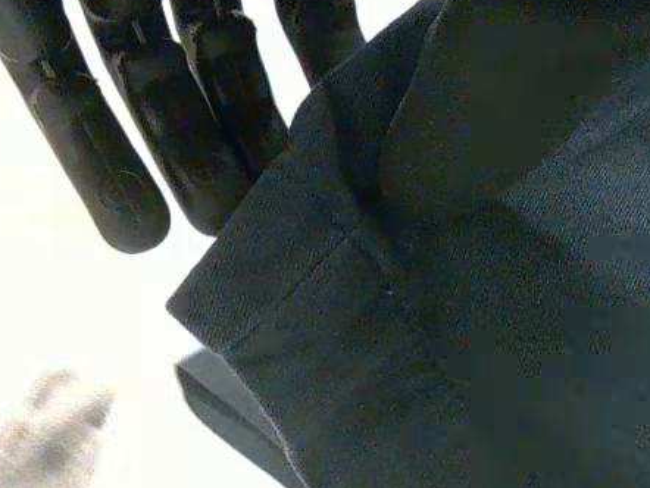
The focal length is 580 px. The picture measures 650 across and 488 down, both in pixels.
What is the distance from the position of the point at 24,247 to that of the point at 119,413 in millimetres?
284

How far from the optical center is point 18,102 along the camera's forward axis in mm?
593

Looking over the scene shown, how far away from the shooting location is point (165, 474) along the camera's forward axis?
0.319m

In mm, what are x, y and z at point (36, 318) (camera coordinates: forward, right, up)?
(601, -312, -80)

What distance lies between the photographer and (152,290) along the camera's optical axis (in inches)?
21.87

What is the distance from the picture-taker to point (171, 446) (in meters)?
0.337

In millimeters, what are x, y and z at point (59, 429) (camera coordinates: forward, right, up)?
(356, -169, -119)

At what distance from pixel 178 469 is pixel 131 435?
0.072 metres

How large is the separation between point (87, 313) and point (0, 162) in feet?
0.616

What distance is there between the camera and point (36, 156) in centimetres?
60.4

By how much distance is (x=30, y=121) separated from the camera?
60.1 centimetres

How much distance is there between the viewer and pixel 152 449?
346 mm

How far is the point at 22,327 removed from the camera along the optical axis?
1.943 ft

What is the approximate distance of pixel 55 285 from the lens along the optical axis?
61.5cm

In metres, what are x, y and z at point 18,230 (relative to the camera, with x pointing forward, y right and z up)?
(0.592, -0.327, 0.015)
